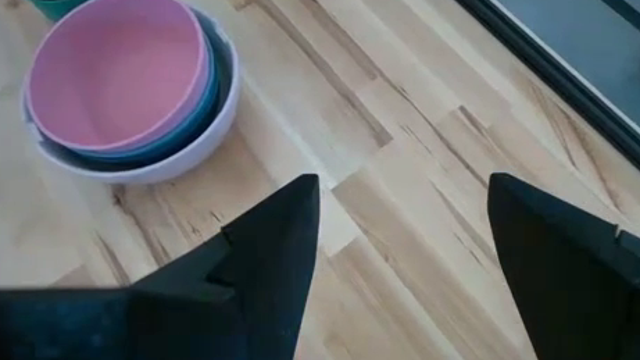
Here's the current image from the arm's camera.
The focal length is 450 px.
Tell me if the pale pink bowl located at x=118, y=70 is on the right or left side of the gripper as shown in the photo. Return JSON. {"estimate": "left"}
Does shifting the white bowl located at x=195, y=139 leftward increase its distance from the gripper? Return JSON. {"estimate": true}
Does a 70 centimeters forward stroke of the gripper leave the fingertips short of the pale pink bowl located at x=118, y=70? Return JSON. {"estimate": false}
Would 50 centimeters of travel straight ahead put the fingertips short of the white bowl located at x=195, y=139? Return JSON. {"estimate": false}
